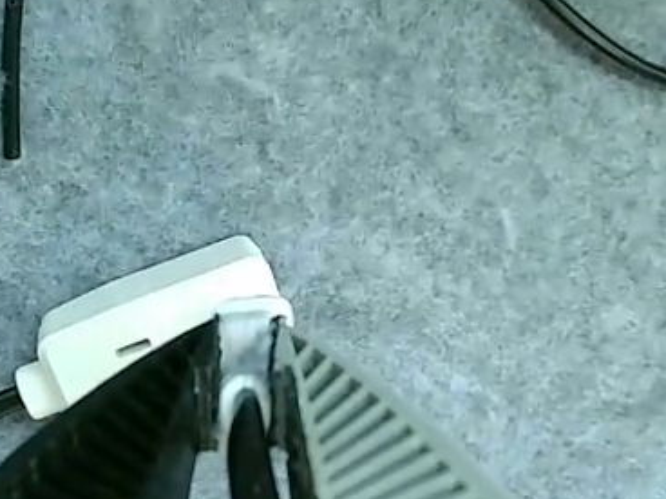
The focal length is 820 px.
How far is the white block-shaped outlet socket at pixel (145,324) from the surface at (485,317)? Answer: ~83 mm
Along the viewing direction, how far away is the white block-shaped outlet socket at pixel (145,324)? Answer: ~158 mm
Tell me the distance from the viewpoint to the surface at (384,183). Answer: ~182 mm
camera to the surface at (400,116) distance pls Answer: ~178 mm
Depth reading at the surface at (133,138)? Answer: ~164 mm
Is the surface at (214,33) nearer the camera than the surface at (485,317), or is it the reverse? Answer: the surface at (214,33)
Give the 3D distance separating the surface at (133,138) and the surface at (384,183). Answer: ~56 mm
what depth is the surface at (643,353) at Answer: ~212 mm
